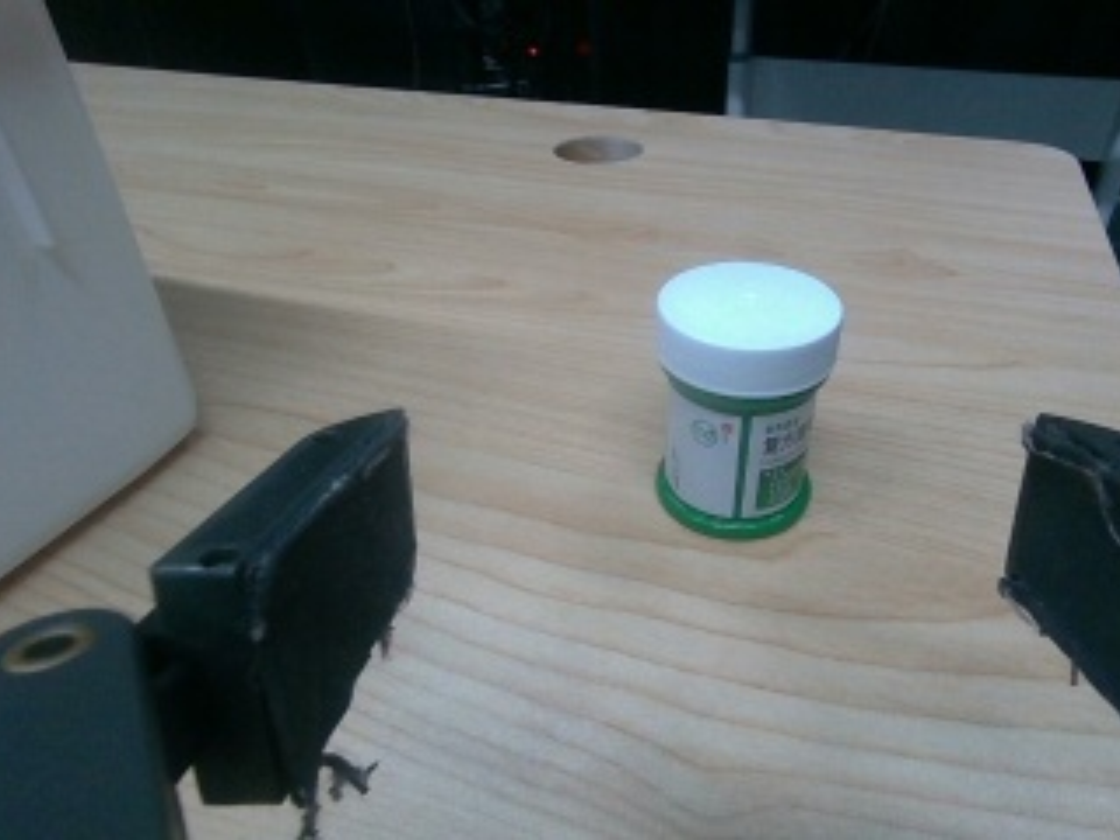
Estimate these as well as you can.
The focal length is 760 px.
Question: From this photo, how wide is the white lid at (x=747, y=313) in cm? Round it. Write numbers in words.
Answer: Four centimetres.

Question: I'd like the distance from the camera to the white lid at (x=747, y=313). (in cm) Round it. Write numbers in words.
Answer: Sixteen centimetres.

